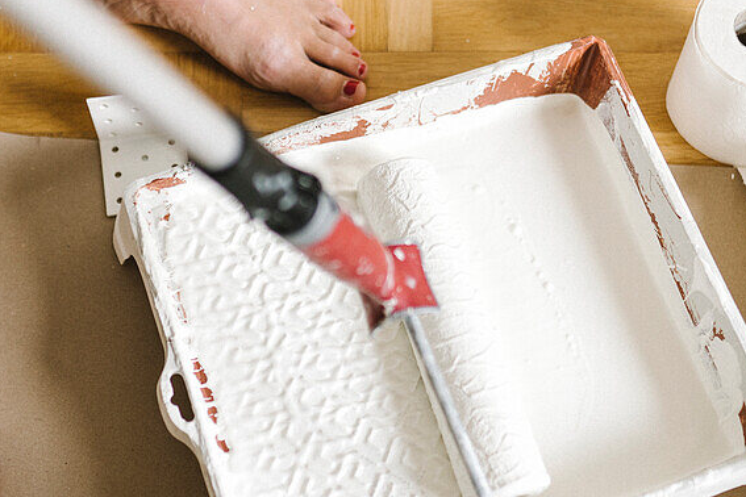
**Question:** distance from camera to the textured roller cover at (x=458, y=326)? (Unit: mm) Just the number.
**Answer:** 760

**Question:** What's the as-the-crow-flies distance from the paint tray with white paint at (x=359, y=392) to the textured roller cover at (x=458, y=326)? (Unit: mm) Just the number.
**Answer:** 72

**Question:** Report the point-to-point distance between the spot at (x=495, y=488) and the spot at (x=379, y=13). (Unit: mm) Just the number.
**Answer:** 387

**Question:** Tell me how far it is between the spot at (x=33, y=118) and the spot at (x=298, y=454). (Unit: mm) Just the number.
**Answer:** 326

**Question:** What's farther from the viewpoint: the spot at (x=379, y=13) or the spot at (x=495, y=488)?
**Answer:** spot at (x=379, y=13)

**Question:** Depth of the spot at (x=298, y=454) from the viewer? (Unit: mm) Just the number.
**Answer:** 764

**Question:** Give me the depth of the paint tray with white paint at (x=359, y=392). (Unit: mm) Just the number.
**Answer:** 779

**Question:** What's the distance to the spot at (x=33, y=118) from the camera position? (Unit: mm) Just the number.
**Answer:** 929

